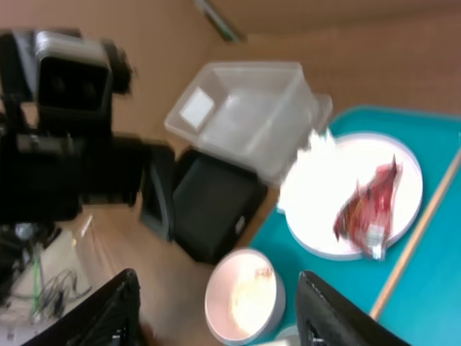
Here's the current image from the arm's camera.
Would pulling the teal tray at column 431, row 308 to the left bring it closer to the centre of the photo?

yes

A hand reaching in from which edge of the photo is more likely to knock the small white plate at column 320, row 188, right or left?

right

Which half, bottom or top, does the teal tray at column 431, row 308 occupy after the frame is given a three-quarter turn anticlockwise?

bottom

